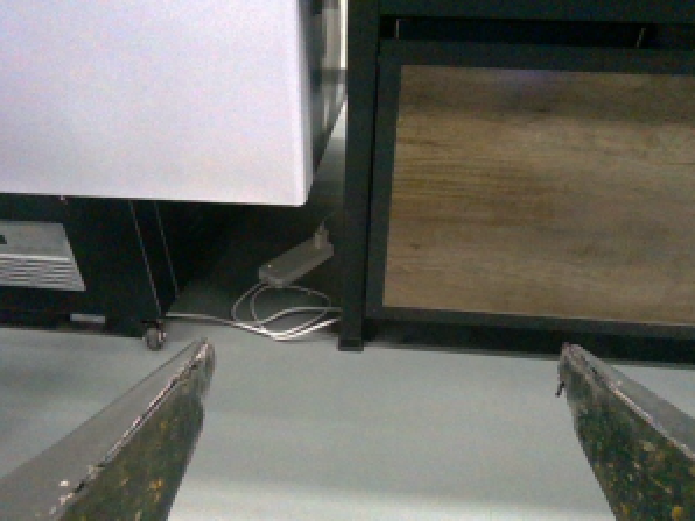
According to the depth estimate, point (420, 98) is five hundred ninety-six millimetres from the camera.
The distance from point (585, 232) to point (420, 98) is three hundred forty millimetres.
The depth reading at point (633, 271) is seven hundred thirteen millimetres.
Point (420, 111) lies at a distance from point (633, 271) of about four hundred forty-nine millimetres.
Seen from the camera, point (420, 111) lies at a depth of six hundred five millimetres.
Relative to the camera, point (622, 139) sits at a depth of six hundred two millimetres.
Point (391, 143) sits six hundred twenty-six millimetres from the camera.
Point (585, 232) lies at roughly six hundred eighty-one millimetres from the camera.
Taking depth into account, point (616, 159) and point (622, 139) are twenty-eight millimetres apart.
